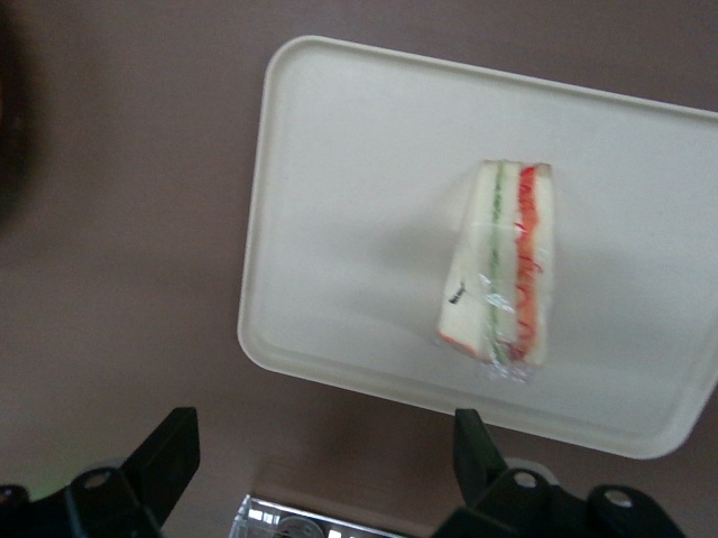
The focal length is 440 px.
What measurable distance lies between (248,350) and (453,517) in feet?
1.050

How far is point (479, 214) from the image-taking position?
0.275 m

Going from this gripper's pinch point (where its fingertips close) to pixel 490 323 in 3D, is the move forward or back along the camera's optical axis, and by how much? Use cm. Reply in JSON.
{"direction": "forward", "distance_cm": 10.7}

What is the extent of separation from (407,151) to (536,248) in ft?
0.397

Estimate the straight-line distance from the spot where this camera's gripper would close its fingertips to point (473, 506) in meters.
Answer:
0.081

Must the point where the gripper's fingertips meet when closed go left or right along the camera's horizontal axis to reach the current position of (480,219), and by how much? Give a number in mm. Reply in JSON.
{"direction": "right", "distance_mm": 87}

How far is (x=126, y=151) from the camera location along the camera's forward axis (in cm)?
35.2

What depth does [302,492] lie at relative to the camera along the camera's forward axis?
1.410 feet

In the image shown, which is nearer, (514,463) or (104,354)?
(514,463)

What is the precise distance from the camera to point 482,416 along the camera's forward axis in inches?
14.76

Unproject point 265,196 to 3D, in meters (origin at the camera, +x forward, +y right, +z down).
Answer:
(0.346, -0.077, -0.062)

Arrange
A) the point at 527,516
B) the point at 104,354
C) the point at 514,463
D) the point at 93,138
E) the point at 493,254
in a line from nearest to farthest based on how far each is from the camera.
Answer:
the point at 527,516, the point at 493,254, the point at 93,138, the point at 514,463, the point at 104,354

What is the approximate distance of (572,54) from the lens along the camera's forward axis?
290 mm

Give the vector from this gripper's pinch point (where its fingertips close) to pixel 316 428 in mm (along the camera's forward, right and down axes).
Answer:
(242, -30, 91)

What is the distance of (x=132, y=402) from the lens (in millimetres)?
425

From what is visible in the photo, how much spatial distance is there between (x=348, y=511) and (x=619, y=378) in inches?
11.03

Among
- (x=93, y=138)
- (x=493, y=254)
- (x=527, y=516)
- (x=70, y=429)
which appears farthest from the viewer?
(x=70, y=429)

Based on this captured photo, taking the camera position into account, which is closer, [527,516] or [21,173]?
[527,516]

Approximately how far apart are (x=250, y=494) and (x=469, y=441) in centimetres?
38.8

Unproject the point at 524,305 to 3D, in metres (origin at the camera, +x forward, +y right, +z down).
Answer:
(0.262, 0.098, 0.018)

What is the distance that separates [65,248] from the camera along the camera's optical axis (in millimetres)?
384

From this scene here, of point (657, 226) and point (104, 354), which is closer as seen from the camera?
point (657, 226)

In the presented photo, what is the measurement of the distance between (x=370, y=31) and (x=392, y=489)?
15.43 inches

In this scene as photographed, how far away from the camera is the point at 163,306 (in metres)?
0.389

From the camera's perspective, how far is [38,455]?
0.463 meters

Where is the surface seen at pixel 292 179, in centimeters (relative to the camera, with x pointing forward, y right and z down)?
(33.9, -5.4, -7.4)

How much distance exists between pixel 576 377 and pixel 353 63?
302 mm
